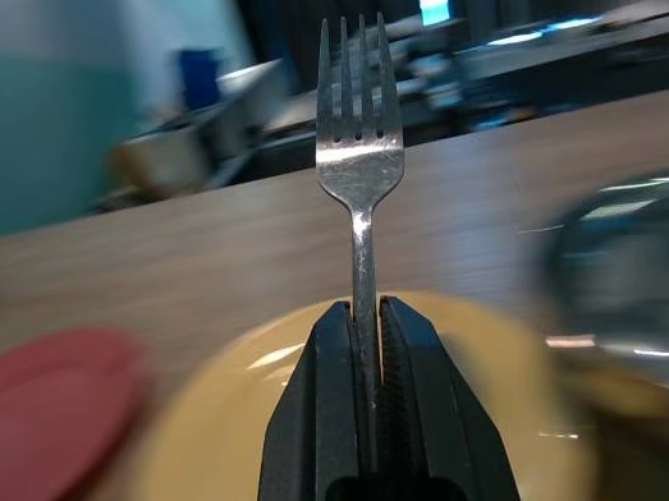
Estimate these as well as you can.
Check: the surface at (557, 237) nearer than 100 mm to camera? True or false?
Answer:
false
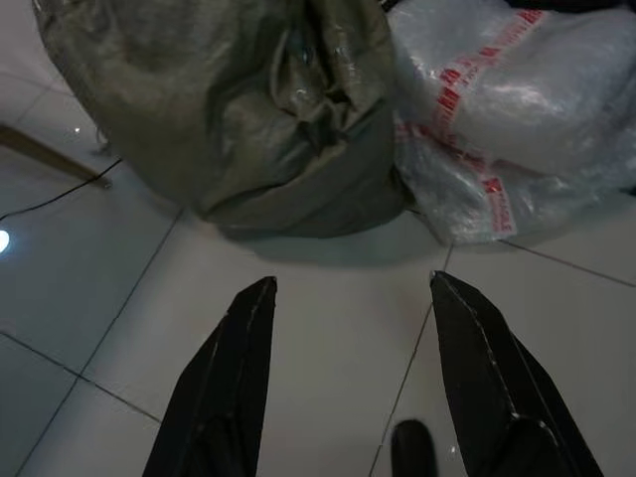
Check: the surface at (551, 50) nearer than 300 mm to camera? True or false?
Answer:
false
